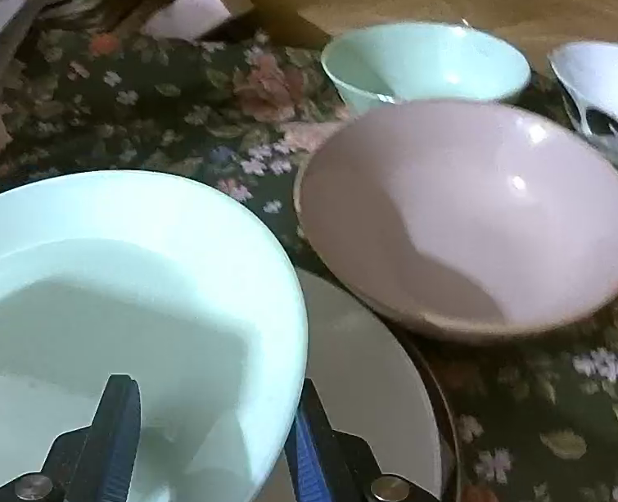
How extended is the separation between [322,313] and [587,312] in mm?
104

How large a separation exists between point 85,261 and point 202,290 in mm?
52

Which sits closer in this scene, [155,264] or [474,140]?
[155,264]

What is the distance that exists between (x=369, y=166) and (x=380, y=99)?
2.08 inches

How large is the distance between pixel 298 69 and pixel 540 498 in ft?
1.039

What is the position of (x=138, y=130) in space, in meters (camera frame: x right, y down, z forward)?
(-0.132, -0.097, 0.377)

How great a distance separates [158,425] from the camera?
12.1cm

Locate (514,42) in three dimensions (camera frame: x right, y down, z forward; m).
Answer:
(0.176, -0.169, 0.370)

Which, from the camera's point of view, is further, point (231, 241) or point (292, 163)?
point (292, 163)

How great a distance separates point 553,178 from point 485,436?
0.441 feet

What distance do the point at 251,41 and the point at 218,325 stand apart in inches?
11.20

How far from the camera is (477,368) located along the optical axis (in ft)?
0.675

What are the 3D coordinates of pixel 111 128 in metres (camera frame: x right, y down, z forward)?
(-0.155, -0.100, 0.375)

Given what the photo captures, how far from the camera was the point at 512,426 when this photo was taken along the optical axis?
0.604 feet

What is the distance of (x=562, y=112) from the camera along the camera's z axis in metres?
0.349

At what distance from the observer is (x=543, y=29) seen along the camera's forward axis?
0.355 meters

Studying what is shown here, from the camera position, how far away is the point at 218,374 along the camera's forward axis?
125 mm

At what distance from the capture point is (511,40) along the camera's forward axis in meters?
0.369

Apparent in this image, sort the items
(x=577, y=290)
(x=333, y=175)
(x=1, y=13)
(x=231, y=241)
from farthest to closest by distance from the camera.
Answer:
(x=1, y=13) > (x=333, y=175) > (x=577, y=290) > (x=231, y=241)

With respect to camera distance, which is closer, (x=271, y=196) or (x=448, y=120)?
(x=448, y=120)

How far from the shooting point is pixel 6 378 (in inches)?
5.26

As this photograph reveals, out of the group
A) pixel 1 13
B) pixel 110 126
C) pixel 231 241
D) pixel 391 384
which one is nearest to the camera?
pixel 231 241

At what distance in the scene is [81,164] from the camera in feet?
1.189
